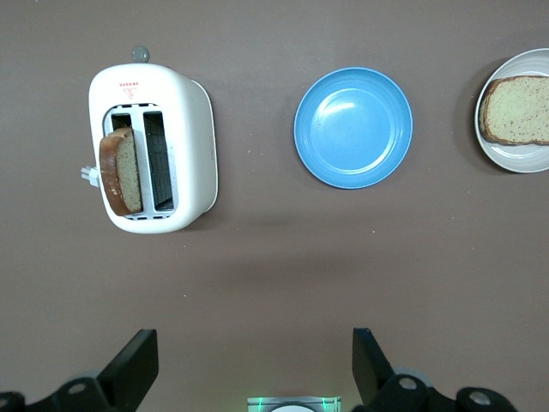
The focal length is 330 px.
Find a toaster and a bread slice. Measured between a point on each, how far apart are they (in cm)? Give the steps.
Toaster: pixel (146, 98), depth ~ 41.3 cm
Bread slice: pixel (117, 148), depth ~ 38.6 cm
Offset in the image plane ~ 7.1 cm
Depth offset = 41.3 - 38.6 = 2.7 cm
Straight-line distance = sqrt(offset in the image plane**2 + depth offset**2) = sqrt(7.1**2 + 2.7**2) = 7.6 cm
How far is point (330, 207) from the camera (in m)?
0.604
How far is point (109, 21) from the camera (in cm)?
54.2
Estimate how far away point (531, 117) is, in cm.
54.5
